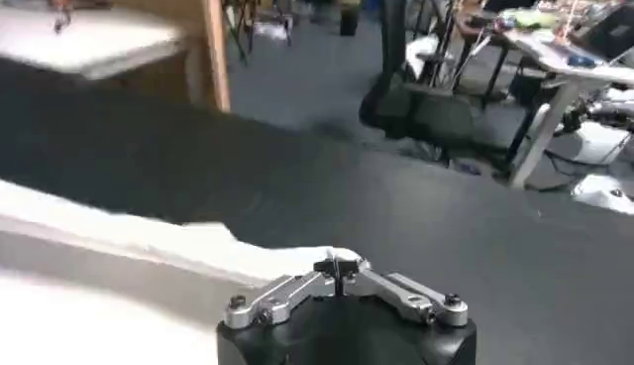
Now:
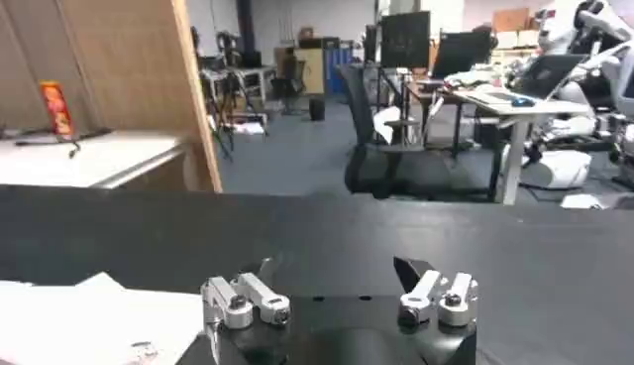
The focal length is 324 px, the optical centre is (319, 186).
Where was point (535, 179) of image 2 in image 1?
[563, 148]
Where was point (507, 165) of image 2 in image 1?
[538, 130]
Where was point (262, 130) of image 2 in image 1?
[284, 36]
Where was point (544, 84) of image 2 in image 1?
[615, 43]
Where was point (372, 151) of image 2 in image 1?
[397, 84]
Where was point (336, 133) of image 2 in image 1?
[364, 54]
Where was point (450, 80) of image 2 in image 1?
[504, 17]
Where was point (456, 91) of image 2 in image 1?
[507, 33]
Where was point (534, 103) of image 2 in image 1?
[594, 65]
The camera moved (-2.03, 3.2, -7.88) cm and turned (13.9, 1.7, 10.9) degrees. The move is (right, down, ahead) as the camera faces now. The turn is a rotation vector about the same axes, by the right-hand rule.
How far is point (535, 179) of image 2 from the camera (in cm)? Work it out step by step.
Same point in image 1: (563, 148)
Lens distortion: small
Corrected for the turn = (563, 148) rotated by (-13.9, -1.7, -10.9) degrees = (541, 183)
Shift in x = 541 - 535 = 6 px, too small to triangulate
Estimated depth ~ 247.5 cm
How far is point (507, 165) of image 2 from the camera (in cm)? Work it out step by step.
Same point in image 1: (538, 130)
Lens distortion: small
Corrected for the turn = (538, 130) rotated by (-13.9, -1.7, -10.9) degrees = (512, 171)
Shift in y = 171 - 165 = 6 px, too small to triangulate
Estimated depth ~ 159.2 cm
